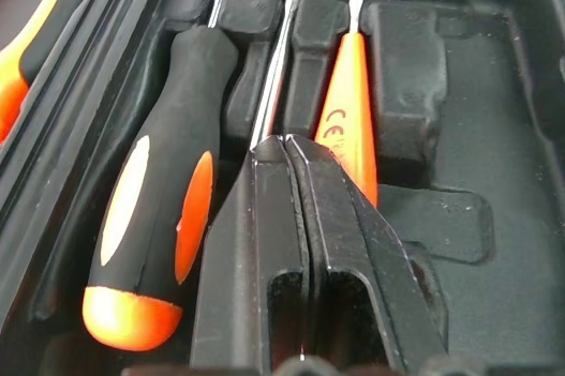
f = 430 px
Operator: Determine whether the handle located at 157,217 is wider than 1 cm.
A: No
B: Yes
Robot: B: Yes
Operator: Checking: how far is the handle located at 157,217 from my camera right now?
A: 9.6 cm
B: 19.2 cm
C: 4.8 cm
Robot: A: 9.6 cm
Operator: how long the handle located at 157,217 is?
A: 2.3 cm
B: 4.4 cm
C: 16.6 cm
D: 8.5 cm
Robot: D: 8.5 cm
